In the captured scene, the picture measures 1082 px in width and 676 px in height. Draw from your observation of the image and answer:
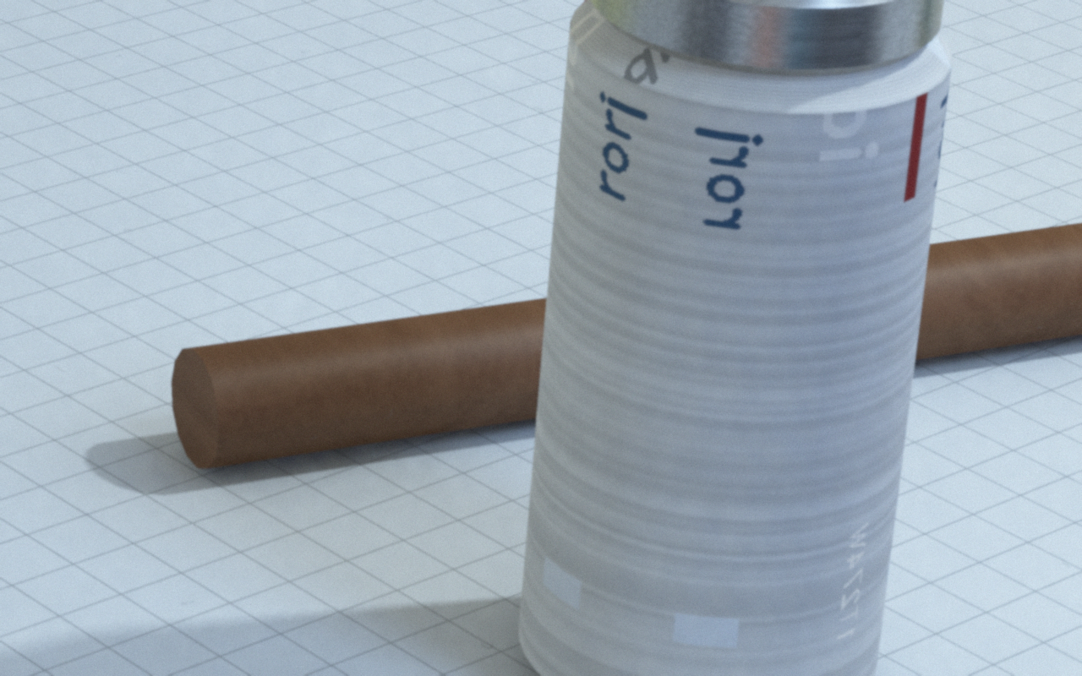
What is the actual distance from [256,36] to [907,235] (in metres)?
0.370

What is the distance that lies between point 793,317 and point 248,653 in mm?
131

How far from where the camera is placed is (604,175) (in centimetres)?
75.3

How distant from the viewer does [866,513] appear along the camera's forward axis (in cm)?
78.1

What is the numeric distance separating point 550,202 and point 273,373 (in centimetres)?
16.2

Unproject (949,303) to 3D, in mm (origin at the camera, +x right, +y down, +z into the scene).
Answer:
(88, -7, 938)

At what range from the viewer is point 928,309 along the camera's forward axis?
93.5 centimetres

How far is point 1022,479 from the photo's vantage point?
0.904m

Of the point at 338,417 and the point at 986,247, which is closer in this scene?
the point at 338,417

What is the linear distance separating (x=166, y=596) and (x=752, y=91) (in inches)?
6.67

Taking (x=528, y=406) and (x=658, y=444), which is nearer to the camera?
(x=658, y=444)

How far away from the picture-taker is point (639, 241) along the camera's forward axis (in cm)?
75.2

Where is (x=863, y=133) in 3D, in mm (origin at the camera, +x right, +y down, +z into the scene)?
(55, -35, 741)

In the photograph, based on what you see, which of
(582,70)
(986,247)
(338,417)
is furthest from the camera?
(986,247)

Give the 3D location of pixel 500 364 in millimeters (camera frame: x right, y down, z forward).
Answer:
(-8, 5, 890)

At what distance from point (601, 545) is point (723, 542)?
0.076ft

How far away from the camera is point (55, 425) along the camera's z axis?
2.927 feet

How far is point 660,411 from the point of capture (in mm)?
762

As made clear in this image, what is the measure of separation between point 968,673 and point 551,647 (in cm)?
8.5

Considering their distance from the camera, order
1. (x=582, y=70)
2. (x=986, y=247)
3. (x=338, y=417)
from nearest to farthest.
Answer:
(x=582, y=70) → (x=338, y=417) → (x=986, y=247)

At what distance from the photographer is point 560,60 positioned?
1.100 meters

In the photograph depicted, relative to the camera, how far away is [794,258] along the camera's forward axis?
747 mm
